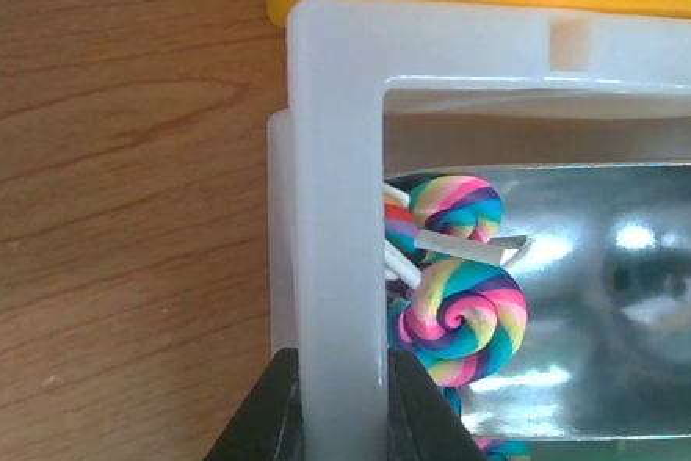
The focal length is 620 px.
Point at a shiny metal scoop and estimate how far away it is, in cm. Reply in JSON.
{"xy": [685, 284], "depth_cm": 13.3}
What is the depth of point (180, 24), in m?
0.14
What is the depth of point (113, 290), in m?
0.14
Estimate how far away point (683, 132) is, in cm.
17.5
